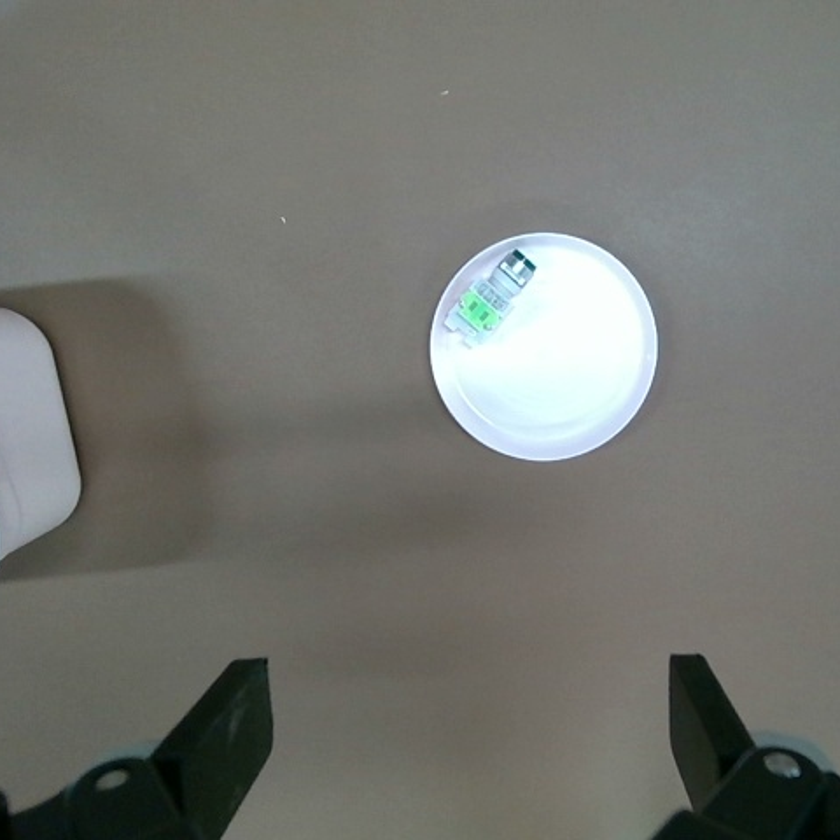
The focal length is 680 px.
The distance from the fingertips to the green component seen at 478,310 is 15.8 in.
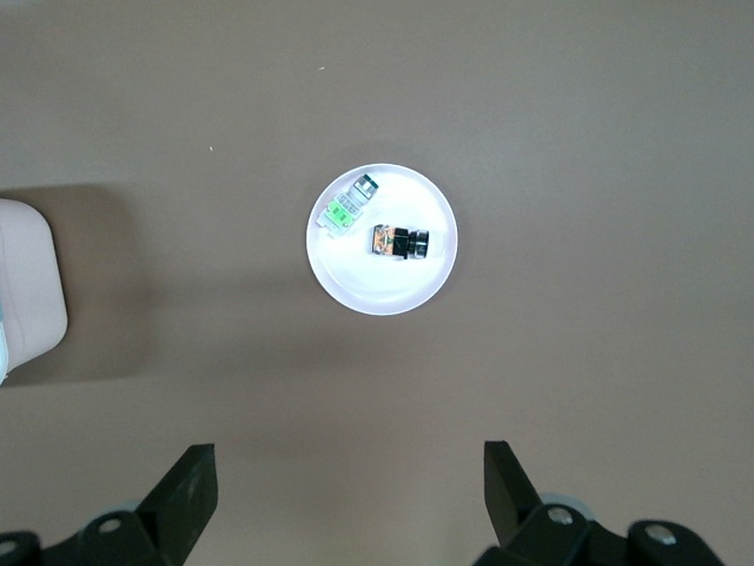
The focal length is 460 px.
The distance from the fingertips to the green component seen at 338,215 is 16.0 in.
